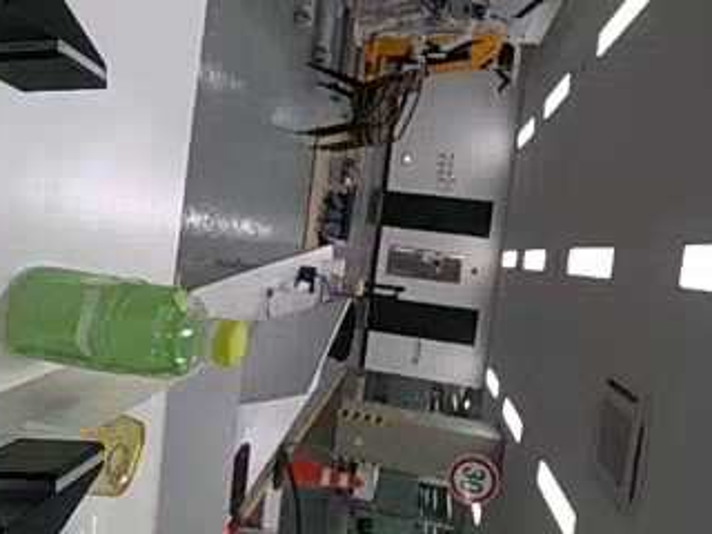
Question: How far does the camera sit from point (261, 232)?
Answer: I'd estimate 3316 millimetres.

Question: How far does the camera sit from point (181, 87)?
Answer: I'd estimate 480 millimetres.

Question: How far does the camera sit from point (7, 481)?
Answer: I'd estimate 121 millimetres.

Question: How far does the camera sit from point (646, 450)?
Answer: I'd estimate 3217 millimetres.

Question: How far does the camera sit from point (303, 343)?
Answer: I'd estimate 945 millimetres.

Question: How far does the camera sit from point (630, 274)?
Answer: I'd estimate 3830 millimetres.

